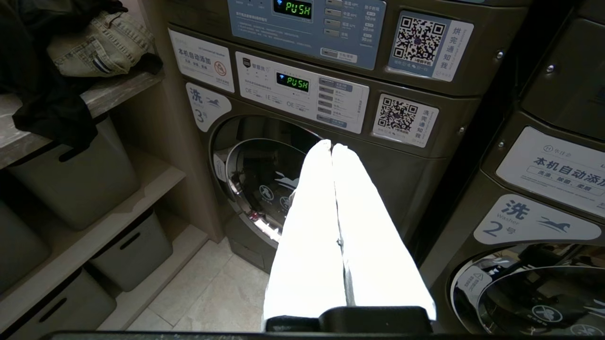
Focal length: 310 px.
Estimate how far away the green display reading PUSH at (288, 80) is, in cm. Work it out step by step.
Physical size: about 6.9 cm
Edges: (276, 77), (308, 87)
Size in the image = sqrt((308 - 276)^2 + (87 - 77)^2) = 34 px
Depth = focal length * physical size / size in the image = 310 * 6.9 / 34 = 62.9 cm
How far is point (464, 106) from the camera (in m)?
0.498
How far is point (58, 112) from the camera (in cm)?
64.6
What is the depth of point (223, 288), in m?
1.309
